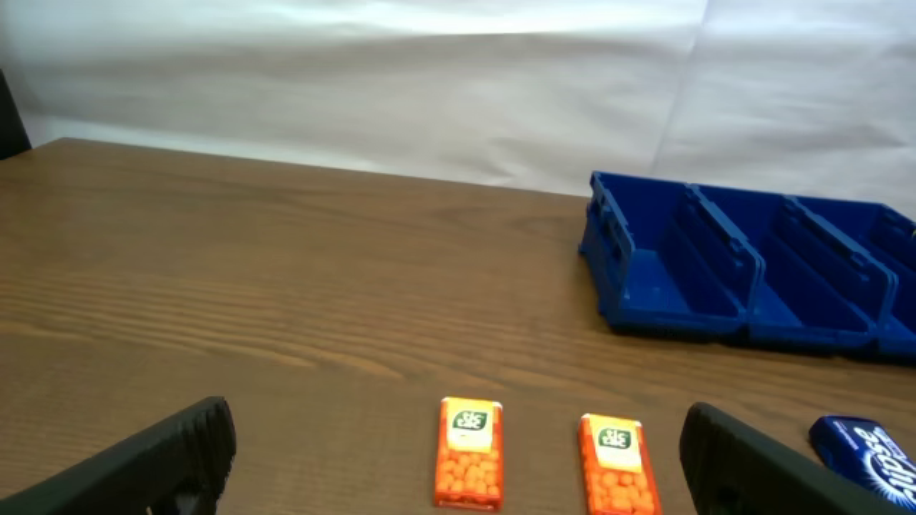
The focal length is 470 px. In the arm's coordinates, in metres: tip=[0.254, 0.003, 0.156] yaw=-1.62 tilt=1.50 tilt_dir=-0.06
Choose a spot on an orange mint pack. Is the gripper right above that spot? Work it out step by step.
Orange mint pack: at (621, 492)
Where the gripper would land: below the picture
Gap right in the picture ≈ 0.104 m
Gap up in the picture ≈ 0.090 m
Picture right, in the arm's axes = (cos(yaw), sin(yaw)) = (cos(-1.62), sin(-1.62)) = (-0.049, -0.999)
Picture up, in the arm's axes = (-sin(yaw), cos(yaw)) = (0.999, -0.049)
Move = gap right * picture right + gap up * picture up = 0.104 * (-0.049, -0.999) + 0.090 * (0.999, -0.049) = (0.085, -0.108) m
Goal = tip + move = (0.254, 0.003) + (0.085, -0.108) = (0.339, -0.105) m
Distance to move = sqrt(0.085^2 + (-0.108)^2) = 0.137 m
Lined up (within 0.02 m)? 0.137 >= 0.02, so no
